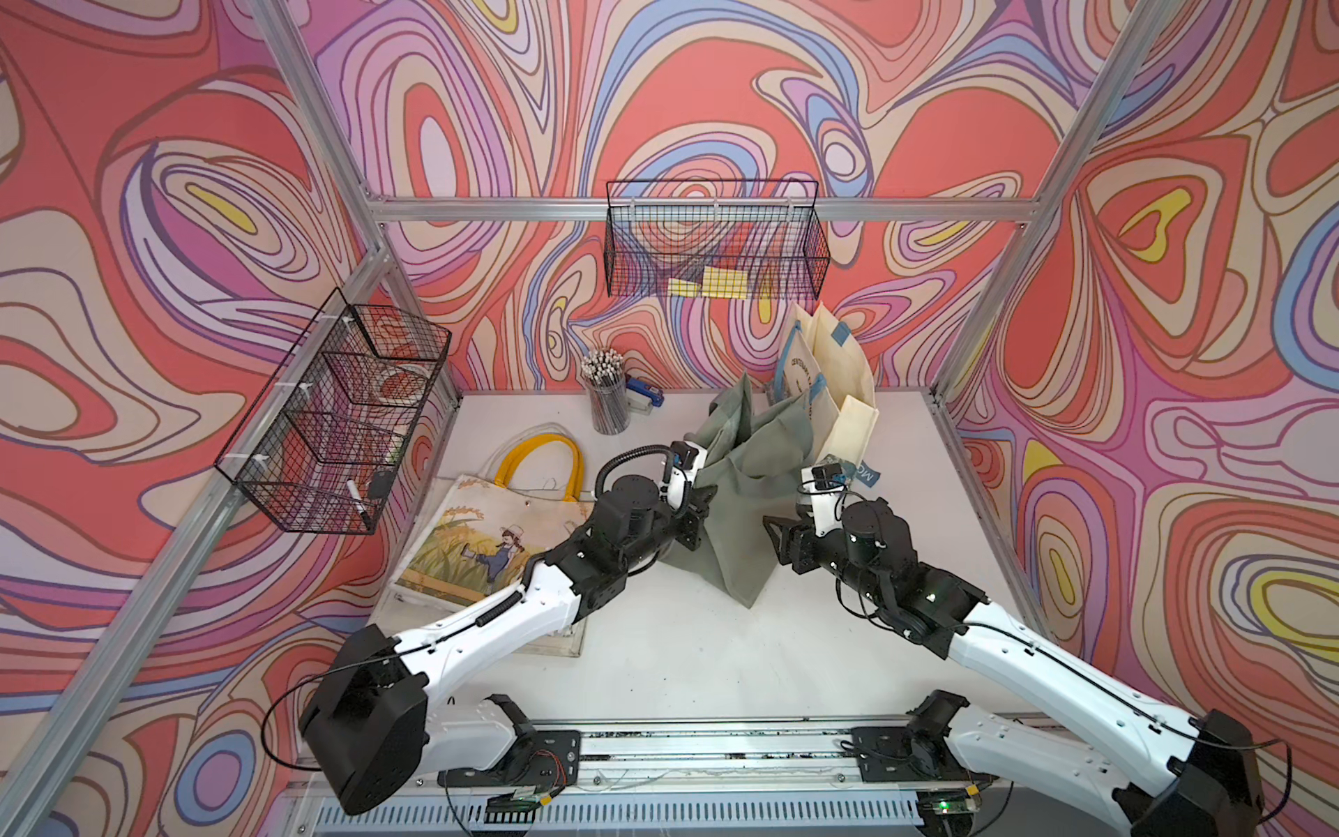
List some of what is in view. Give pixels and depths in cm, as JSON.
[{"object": "yellow sticky notes", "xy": [715, 282], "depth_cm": 93.4}, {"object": "metal cup of pencils", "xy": [604, 370], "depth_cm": 101.4}, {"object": "blue stapler", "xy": [654, 395], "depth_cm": 118.9}]
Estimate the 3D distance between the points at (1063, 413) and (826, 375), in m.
0.42
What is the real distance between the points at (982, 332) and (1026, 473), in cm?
33.0
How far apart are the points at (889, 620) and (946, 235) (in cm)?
77.1
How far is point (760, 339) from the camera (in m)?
1.17
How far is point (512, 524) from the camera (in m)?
0.97
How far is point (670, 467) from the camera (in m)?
0.64
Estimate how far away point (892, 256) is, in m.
1.02
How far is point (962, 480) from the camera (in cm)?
109.6
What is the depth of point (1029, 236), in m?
0.94
